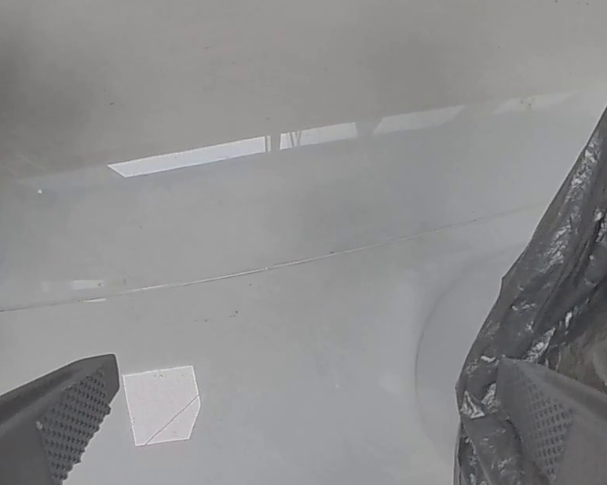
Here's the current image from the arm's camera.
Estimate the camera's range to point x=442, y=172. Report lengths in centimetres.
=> 30.8 cm.
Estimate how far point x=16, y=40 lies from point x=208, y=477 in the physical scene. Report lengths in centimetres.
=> 39.7 cm.
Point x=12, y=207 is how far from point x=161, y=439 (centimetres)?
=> 20.8 cm.
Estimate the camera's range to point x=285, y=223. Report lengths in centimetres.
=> 29.5 cm.
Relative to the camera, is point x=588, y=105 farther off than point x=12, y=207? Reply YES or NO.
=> YES.
